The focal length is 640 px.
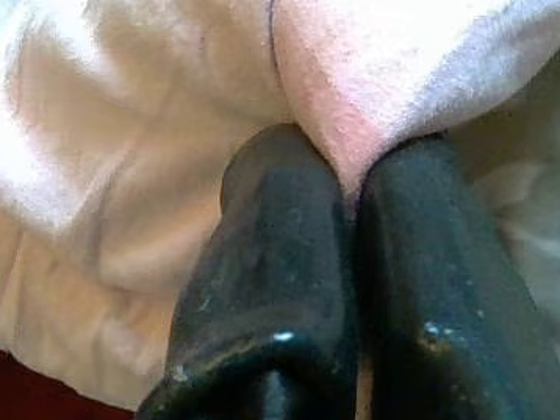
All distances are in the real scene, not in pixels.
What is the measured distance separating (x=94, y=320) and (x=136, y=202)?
2.37 inches

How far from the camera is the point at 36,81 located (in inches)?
5.33

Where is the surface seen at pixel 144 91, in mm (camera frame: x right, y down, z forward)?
(-23, -20, 106)

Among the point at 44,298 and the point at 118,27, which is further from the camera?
the point at 44,298

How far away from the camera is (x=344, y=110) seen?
72 mm

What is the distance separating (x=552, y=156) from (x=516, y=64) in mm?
26

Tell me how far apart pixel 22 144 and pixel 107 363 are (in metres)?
0.062

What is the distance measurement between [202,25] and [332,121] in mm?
28

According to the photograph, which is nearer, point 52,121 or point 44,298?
point 52,121

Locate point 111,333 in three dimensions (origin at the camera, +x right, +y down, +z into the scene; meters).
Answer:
(-0.043, 0.032, 0.161)

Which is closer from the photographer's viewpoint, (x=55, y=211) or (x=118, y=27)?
(x=118, y=27)

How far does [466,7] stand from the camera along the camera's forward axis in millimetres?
74

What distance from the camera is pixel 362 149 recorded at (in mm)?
72

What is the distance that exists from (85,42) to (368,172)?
0.066 m

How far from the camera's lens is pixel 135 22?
0.331 ft

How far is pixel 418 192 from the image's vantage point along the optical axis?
0.225 ft

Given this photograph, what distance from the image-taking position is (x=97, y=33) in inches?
4.40

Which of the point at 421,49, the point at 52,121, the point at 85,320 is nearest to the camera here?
the point at 421,49

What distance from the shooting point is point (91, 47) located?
0.113 meters

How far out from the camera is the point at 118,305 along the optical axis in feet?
0.514

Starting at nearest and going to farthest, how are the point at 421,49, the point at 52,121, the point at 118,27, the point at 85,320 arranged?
the point at 421,49, the point at 118,27, the point at 52,121, the point at 85,320

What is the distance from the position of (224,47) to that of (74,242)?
6.6 cm

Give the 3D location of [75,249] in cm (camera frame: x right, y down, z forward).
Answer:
(-4.4, 0.9, 13.7)
